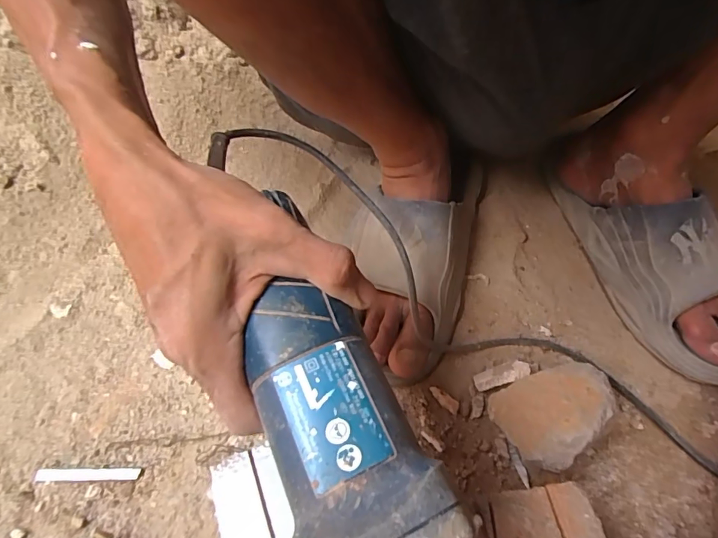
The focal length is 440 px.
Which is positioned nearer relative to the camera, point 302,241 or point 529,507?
point 302,241

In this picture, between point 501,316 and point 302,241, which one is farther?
point 501,316

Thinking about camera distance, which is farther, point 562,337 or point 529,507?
point 562,337

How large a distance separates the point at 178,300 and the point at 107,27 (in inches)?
7.88

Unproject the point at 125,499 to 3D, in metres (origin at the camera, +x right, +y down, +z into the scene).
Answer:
(-0.169, 0.169, 0.341)

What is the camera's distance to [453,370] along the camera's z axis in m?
0.384

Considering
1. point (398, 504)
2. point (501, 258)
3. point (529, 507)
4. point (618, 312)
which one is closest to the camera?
point (398, 504)

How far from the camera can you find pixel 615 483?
31.6 centimetres

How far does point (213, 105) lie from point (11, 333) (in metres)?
0.311

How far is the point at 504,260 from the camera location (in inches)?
17.49

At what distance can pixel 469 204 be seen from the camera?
467 mm

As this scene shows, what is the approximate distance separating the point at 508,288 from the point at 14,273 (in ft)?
1.506

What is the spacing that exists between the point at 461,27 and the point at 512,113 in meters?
0.087

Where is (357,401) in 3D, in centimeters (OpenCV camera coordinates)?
(0.0, 5.9, 19.6)

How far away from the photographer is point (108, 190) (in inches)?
8.57

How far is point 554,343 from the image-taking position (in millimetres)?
393

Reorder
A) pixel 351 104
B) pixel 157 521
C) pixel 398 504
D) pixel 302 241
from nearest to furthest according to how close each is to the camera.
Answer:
pixel 398 504, pixel 302 241, pixel 351 104, pixel 157 521

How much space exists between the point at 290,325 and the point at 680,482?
1.048 feet

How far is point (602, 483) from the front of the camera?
1.039 feet

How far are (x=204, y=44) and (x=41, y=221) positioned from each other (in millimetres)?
280

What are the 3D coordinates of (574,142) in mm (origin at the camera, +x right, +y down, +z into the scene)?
(230, -134, 449)

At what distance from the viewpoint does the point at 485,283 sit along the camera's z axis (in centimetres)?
43.2

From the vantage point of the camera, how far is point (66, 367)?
39.4 centimetres
